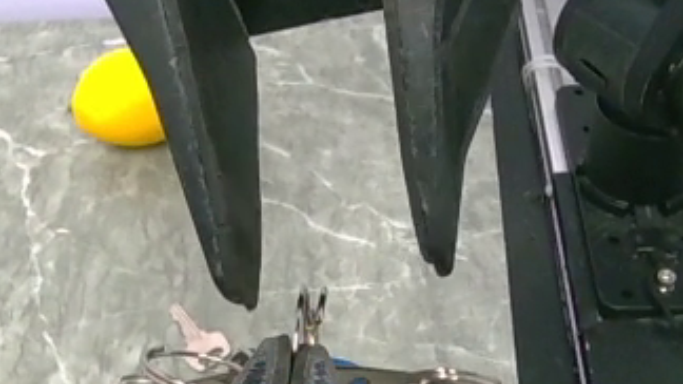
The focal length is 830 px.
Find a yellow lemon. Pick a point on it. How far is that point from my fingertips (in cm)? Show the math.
Where the fingertips would meet: at (297, 363), depth ≈ 14.9 cm
Yellow lemon: at (110, 102), depth ≈ 54.7 cm
Forward = object depth − fingertip depth = 54.7 − 14.9 = 39.8 cm
Right of the fingertips ≈ -14.0 cm
Down from the fingertips ≈ -12.5 cm
Total distance = √(forward² + right² + down²) = √(39.8² + (-14.0)² + (-12.5)²) = 44.0 cm
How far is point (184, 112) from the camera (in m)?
0.15
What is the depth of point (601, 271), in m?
0.45
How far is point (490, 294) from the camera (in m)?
0.46
